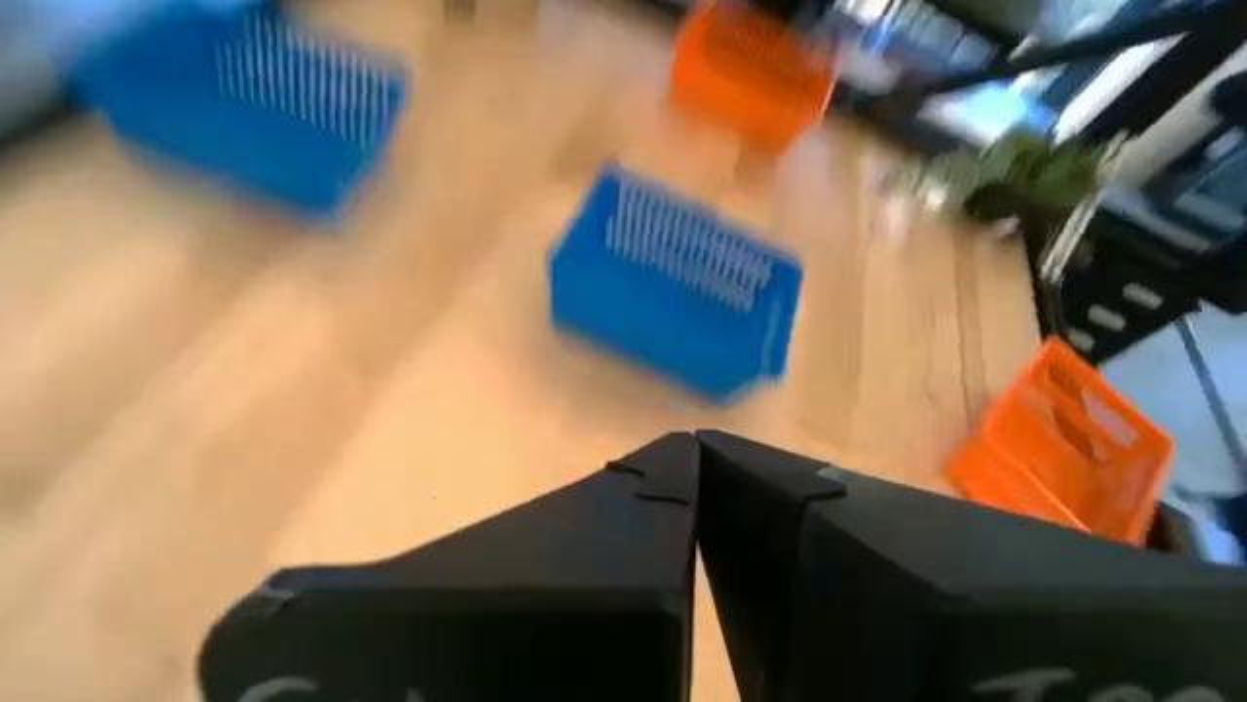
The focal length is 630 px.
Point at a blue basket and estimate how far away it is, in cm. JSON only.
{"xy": [673, 289], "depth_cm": 44.3}
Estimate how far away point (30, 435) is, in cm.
27.1
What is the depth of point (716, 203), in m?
0.544
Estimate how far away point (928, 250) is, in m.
0.637
